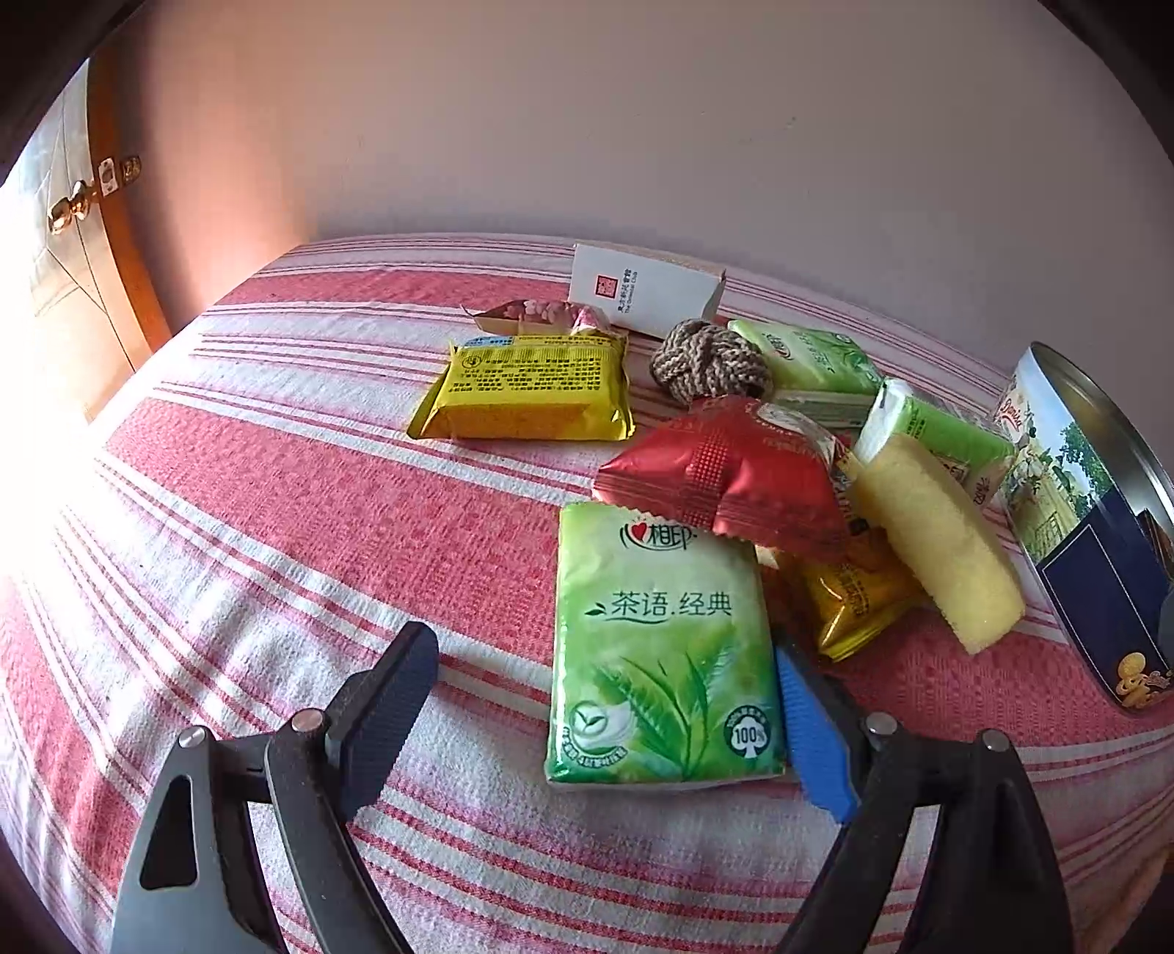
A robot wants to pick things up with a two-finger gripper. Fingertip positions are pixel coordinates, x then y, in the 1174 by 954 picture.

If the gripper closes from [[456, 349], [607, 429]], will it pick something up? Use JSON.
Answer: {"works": false, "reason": "finger_hits_object"}

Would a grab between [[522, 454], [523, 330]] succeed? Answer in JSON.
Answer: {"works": true}

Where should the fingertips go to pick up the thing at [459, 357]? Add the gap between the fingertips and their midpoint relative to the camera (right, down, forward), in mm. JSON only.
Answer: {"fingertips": [[444, 357], [635, 354]], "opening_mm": 89, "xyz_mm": [-23, -68, 197]}

